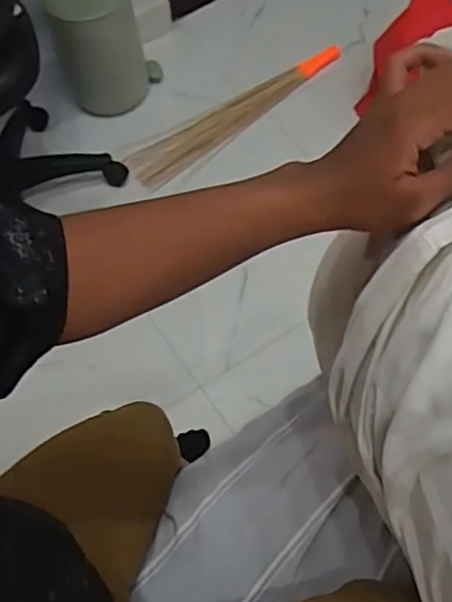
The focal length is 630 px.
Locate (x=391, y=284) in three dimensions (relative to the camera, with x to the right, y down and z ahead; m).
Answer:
(0.106, -0.009, 0.404)

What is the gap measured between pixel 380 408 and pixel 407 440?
39 mm

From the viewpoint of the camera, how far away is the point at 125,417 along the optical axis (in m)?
0.792

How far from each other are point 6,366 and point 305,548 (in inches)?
15.64

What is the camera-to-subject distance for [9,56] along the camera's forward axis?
126.9cm

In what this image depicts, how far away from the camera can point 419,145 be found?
371 mm

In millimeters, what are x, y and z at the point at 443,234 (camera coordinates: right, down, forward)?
(128, -38, 373)

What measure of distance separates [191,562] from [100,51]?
1.443 meters

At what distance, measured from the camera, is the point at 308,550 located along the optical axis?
0.628 m

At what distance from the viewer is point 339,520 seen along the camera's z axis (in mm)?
640

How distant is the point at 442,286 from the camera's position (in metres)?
0.366

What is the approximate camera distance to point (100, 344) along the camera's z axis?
140.0cm

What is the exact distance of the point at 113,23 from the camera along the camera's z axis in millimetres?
1609

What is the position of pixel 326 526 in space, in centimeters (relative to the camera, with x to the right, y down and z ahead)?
(10.3, 23.4, 63.7)

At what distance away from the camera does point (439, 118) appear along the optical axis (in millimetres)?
364

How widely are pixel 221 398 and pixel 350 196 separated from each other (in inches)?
39.99

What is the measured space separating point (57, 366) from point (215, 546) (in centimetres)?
82.4

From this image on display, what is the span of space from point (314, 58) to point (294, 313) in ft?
2.851
